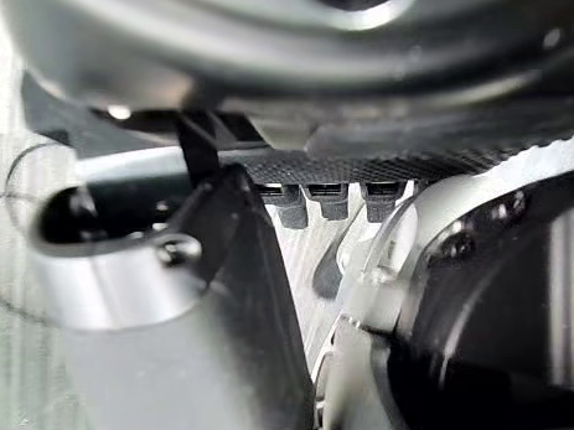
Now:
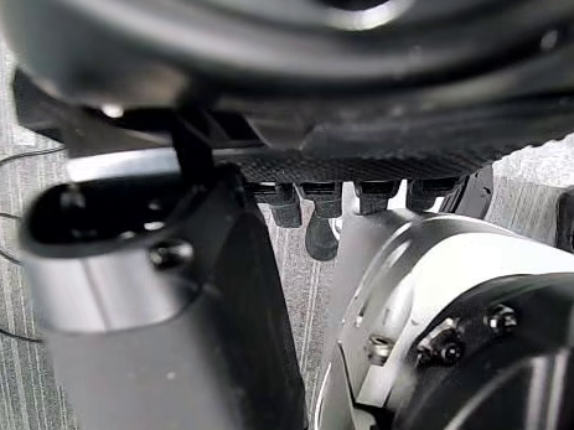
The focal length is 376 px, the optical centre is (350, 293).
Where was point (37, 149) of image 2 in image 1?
hidden
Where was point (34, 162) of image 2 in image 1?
[61, 151]
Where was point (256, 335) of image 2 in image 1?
on the gripper
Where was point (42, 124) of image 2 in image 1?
on the gripper
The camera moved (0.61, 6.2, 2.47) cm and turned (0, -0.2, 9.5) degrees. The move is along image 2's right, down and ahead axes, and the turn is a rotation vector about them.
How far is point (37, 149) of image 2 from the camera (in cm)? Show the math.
In image 1: hidden, so can't triangulate
Depth: about 60.0 cm
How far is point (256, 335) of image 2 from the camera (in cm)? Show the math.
In image 1: it moves with the camera, so can't triangulate
Depth: about 5.9 cm
